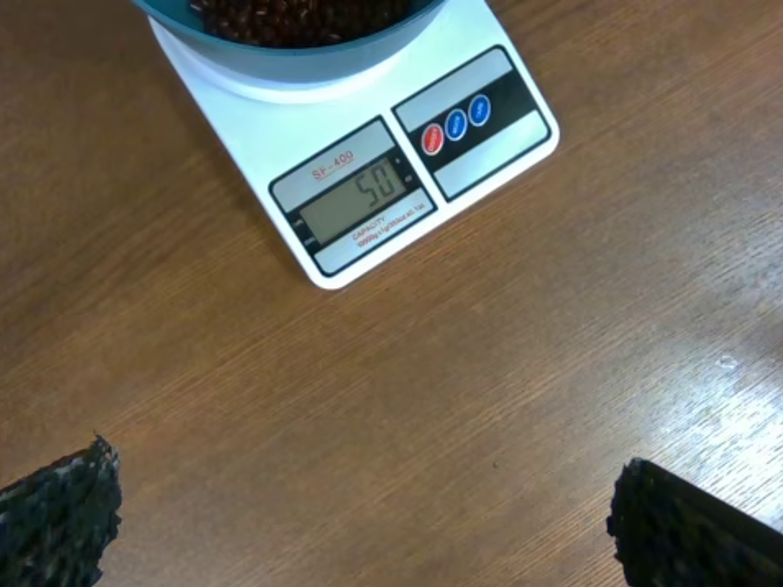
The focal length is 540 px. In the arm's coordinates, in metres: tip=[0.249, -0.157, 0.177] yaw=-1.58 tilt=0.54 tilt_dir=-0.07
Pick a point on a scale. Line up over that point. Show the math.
Scale: pixel (371, 153)
Where the gripper would land: (360, 389)
Offset right in the picture ≈ 0.004 m
Offset up in the picture ≈ 0.120 m
Picture right, in the arm's axes = (cos(yaw), sin(yaw)) = (cos(-1.58), sin(-1.58)) = (-0.009, -1.000)
Picture up, in the arm's axes = (-sin(yaw), cos(yaw)) = (1.000, -0.009)
Move = offset right × picture right + offset up × picture up = 0.004 × (-0.009, -1.000) + 0.120 × (1.000, -0.009) = (0.120, -0.005) m
Target = tip + move = (0.249, -0.157) + (0.120, -0.005) = (0.369, -0.162) m
Length of the move = √(0.120² + (-0.005)²) = 0.120 m
Lined up before the move (within 0.02 m)? 0.120 ≥ 0.02, so no
